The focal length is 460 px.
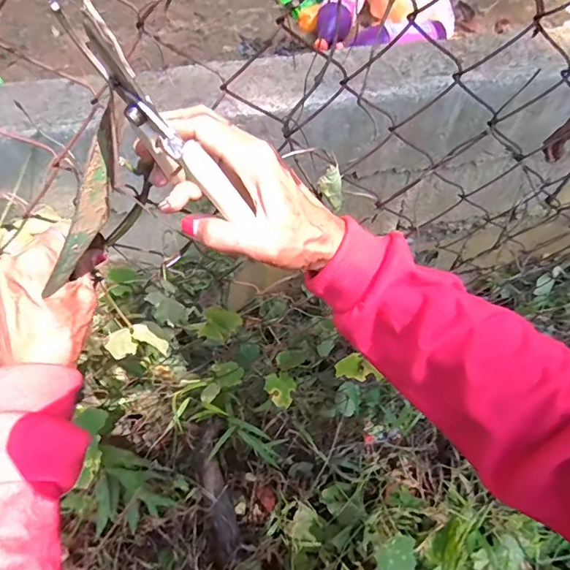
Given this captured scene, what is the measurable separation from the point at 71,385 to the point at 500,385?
0.880 ft

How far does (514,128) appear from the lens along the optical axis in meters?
0.90

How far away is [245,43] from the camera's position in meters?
1.07

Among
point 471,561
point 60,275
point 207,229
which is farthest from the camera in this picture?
point 471,561

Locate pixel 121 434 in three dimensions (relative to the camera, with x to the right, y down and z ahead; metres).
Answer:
(-0.336, 0.307, 0.943)

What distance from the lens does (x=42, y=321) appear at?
0.28 metres

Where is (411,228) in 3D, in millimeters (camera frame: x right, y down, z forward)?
(299, -134, 1089)

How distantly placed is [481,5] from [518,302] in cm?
78.9

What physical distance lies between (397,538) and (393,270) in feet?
2.31

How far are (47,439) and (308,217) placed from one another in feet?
0.64

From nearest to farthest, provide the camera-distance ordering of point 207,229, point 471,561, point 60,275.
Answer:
point 207,229
point 60,275
point 471,561

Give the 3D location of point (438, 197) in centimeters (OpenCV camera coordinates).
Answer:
(33.6, -19.1, 100.1)

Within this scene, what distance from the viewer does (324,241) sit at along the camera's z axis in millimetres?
273

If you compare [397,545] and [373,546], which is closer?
[397,545]

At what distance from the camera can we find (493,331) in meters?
0.28

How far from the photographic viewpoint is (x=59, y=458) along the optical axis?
0.862 ft

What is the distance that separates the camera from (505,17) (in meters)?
1.15

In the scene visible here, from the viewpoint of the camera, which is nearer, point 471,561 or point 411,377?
point 411,377

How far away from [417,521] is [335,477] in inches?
7.79

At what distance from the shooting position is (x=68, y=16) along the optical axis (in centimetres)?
105.6

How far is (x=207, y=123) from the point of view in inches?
10.22

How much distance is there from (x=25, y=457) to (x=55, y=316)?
8.4cm

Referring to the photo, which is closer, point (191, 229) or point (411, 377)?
point (191, 229)
